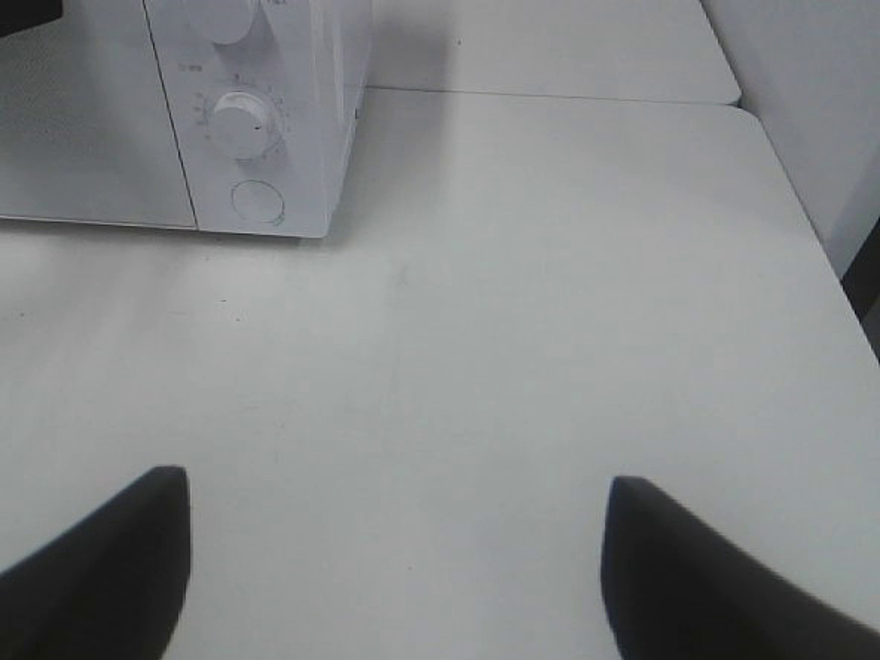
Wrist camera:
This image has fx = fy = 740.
(1) Forward distance along the tool axis, fingertips to the microwave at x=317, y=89 in meters? Leave out the unit.
Solution: 0.356
(2) Which side would I find the microwave on relative to my fingers, left or right?
Solution: left
